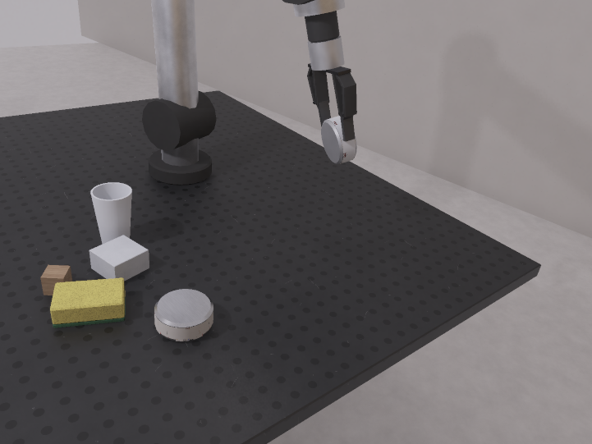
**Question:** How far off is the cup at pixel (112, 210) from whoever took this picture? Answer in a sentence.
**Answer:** The distance between the lens and the cup at pixel (112, 210) is 34.3 inches.

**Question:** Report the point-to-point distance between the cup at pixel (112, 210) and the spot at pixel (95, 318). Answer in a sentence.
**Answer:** Between the cup at pixel (112, 210) and the spot at pixel (95, 318), the distance is 7.9 inches.

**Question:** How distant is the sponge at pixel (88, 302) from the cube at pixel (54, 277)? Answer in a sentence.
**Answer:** In the real scene, the cube at pixel (54, 277) and the sponge at pixel (88, 302) are separated by 3.4 inches, point to point.

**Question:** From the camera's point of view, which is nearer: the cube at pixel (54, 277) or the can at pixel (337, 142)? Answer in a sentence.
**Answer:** In the depth comparison of the cube at pixel (54, 277) and the can at pixel (337, 142), the closer one is the cube.

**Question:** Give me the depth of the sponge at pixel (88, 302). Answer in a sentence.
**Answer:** Along the camera's viewing axis, the sponge at pixel (88, 302) is 29.3 inches out.

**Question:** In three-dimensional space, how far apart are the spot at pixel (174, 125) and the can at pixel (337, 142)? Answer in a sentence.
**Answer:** A straight line from the spot at pixel (174, 125) to the can at pixel (337, 142) would be 14.4 inches long.

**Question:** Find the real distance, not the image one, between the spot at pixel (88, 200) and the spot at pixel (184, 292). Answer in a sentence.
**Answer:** Measured in 3D, the distance from the spot at pixel (88, 200) to the spot at pixel (184, 292) is 15.9 inches.

